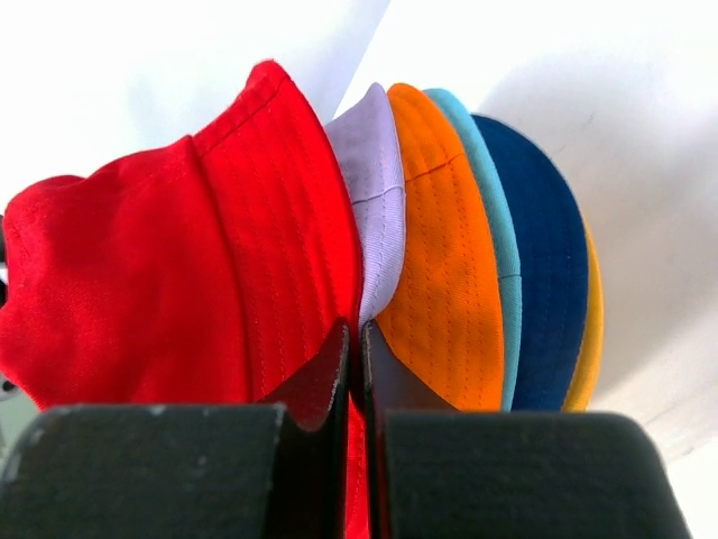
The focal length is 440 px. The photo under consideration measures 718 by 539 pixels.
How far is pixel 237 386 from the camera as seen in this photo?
0.156 meters

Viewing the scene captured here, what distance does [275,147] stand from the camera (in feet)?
0.543

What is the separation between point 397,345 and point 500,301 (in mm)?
38

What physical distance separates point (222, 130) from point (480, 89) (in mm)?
272

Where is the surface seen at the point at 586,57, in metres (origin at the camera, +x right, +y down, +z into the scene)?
(0.152, -0.146, 0.296)

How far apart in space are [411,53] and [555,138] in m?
0.218

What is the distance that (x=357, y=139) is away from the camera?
0.161 m

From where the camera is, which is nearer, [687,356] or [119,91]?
[687,356]

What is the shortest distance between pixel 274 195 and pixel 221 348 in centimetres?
5.9

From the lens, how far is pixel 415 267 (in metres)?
0.151

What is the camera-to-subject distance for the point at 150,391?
6.24 inches

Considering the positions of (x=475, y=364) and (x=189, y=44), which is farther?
(x=189, y=44)

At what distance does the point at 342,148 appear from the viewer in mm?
163

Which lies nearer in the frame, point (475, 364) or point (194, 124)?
point (475, 364)

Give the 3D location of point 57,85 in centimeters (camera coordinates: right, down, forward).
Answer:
(-35.0, -21.3, 49.5)

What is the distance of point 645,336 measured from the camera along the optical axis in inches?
9.65

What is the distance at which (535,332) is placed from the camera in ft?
0.538
